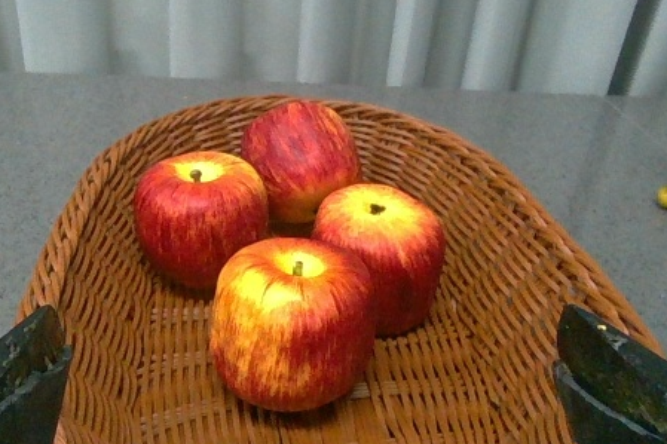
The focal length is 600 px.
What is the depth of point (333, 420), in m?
0.251
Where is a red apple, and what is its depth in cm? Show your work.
Location: (202, 199)
Edges: (147, 258), (247, 164)
Size in pixels = √((247 − 147)² + (258 − 164)²) = 137 px
Real size ≈ 7.1 cm
Distance from the camera = focal length × real size ÷ size in pixels = 600 × 7.1 ÷ 137 = 31.1 cm
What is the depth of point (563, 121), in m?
0.580
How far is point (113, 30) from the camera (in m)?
0.680
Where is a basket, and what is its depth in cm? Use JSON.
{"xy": [449, 441], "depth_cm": 24.3}
